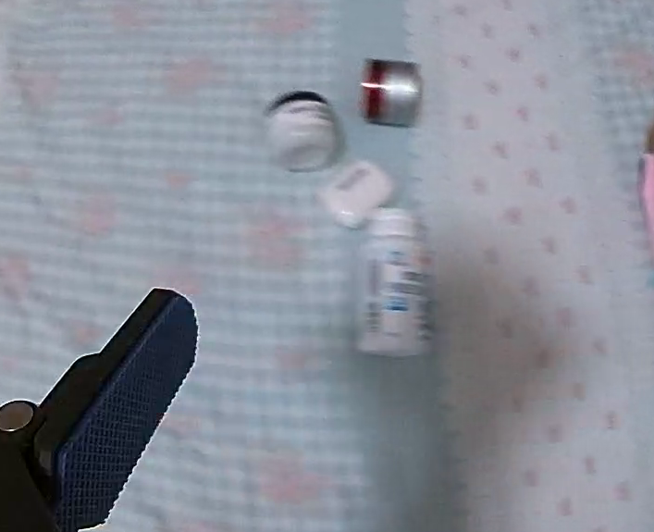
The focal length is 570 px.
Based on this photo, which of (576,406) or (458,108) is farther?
(458,108)

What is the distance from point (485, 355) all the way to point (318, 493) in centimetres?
15.8

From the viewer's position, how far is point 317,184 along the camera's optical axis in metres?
0.449

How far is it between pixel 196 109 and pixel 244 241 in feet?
0.415

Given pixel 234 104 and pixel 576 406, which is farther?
pixel 234 104

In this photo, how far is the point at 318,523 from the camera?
38.5 centimetres

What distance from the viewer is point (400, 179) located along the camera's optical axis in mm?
443

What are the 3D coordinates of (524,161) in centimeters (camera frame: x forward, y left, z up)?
(43.5, -16.0, 8.3)

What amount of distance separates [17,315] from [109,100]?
0.209 m

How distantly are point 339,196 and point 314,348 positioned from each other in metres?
0.116

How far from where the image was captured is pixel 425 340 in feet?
1.346

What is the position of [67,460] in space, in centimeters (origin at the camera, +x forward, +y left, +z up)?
(7.6, 3.9, -3.0)

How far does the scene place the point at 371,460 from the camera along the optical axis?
393 mm

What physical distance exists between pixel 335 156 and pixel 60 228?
0.813ft

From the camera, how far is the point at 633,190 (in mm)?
420

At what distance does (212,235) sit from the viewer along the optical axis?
0.445m

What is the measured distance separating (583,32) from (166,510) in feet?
1.782

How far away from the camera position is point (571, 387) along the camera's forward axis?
39.0cm

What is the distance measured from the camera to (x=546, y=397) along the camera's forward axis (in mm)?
390

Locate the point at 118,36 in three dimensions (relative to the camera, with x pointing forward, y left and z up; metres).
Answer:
(0.497, 0.211, 0.208)
